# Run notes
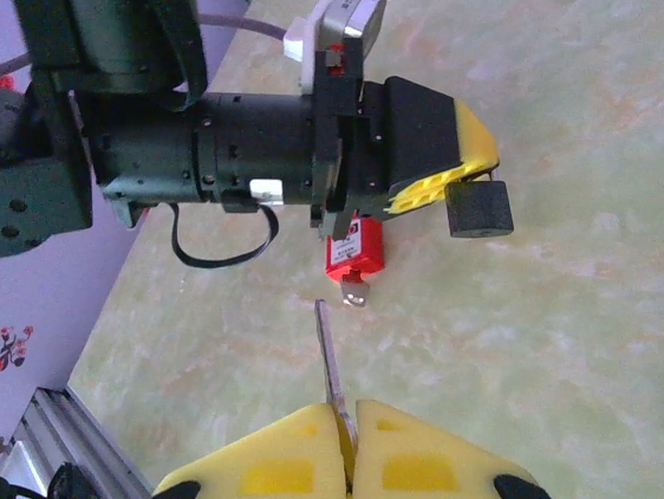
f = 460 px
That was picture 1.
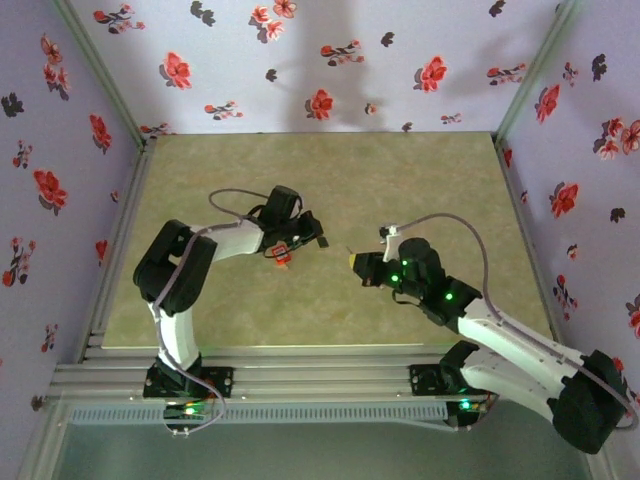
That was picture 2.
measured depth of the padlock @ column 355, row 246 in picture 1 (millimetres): 327
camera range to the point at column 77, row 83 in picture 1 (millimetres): 177
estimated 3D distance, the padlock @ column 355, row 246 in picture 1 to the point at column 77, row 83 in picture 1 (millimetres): 198
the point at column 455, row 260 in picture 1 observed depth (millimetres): 292
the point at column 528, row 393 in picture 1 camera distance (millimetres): 231
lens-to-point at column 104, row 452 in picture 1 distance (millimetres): 497
